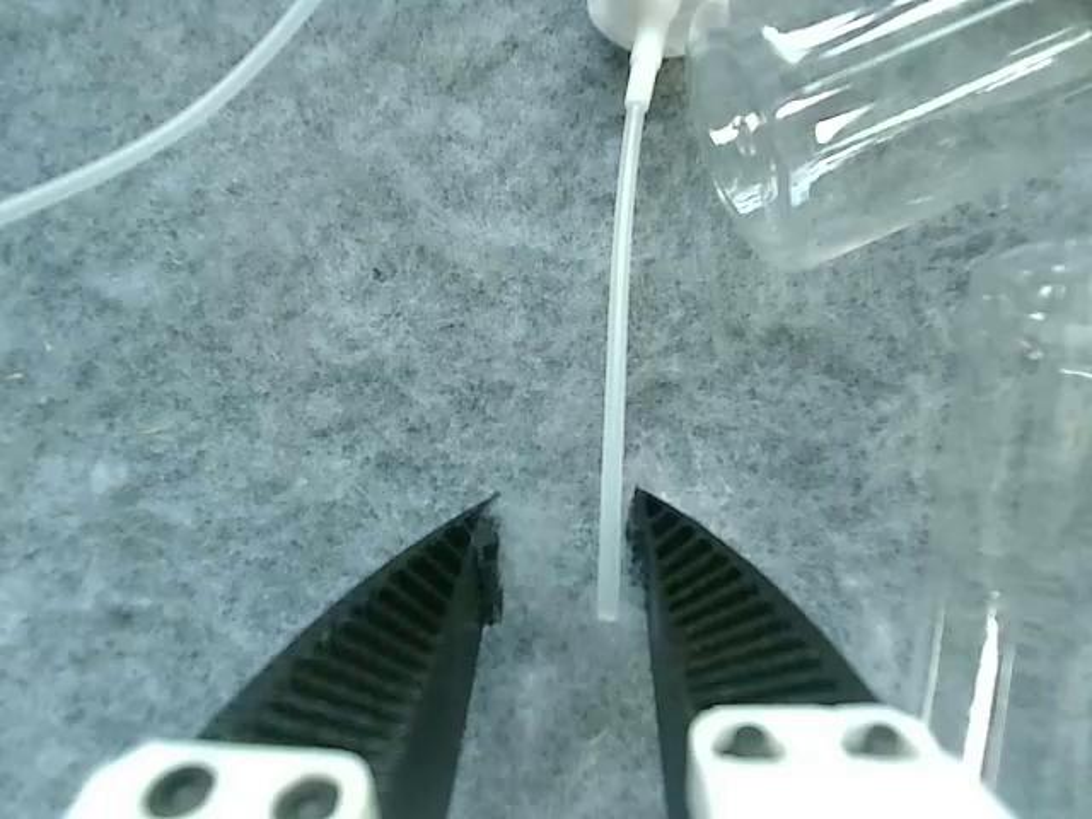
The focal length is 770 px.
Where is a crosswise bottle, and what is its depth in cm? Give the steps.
Location: (886, 118)
Opposite edges: (698, 135), (1050, 135)
Apparent size = 1050 - 698 = 352 px
Real size ≈ 6.0 cm
Distance = focal length × real size / apparent size = 770 × 6.0 / 352 = 13.1 cm
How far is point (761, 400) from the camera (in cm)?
13.2
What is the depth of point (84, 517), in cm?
13.9
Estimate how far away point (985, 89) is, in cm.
13.4
